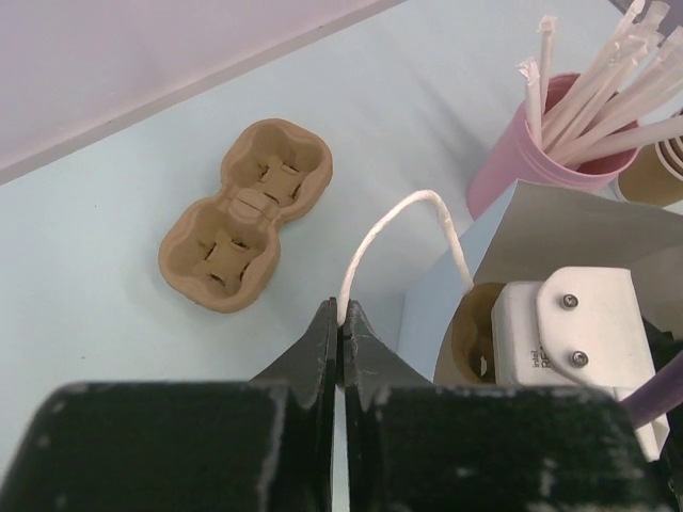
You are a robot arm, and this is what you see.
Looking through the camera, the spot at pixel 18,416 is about 16.1 inches away.
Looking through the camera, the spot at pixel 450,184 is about 20.0 inches away.
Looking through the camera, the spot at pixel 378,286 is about 18.3 inches away.
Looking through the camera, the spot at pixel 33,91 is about 17.7 inches away.
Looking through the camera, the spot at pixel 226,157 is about 17.2 inches away.
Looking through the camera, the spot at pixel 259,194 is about 16.9 inches away.
